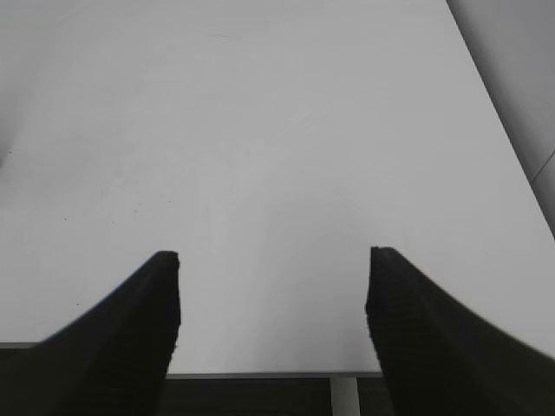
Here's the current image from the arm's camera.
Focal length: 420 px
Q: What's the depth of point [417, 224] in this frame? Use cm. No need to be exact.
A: 40
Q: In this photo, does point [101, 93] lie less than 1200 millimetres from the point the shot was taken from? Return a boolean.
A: True
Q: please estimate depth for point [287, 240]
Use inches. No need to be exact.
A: 15
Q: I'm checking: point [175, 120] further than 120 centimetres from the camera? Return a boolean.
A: False
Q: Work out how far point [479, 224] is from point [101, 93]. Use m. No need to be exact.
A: 0.43
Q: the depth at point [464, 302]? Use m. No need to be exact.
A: 0.35
